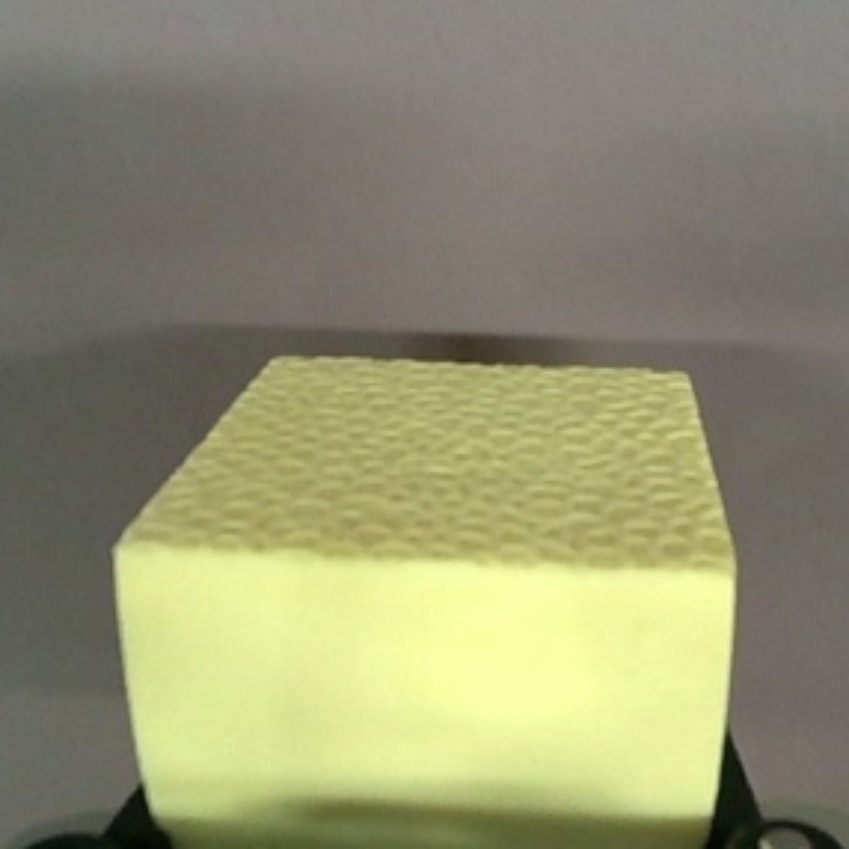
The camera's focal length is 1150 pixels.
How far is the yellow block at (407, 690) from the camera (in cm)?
11.4
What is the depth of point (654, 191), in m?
0.19
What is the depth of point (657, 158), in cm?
19.0
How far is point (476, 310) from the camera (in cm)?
19.9
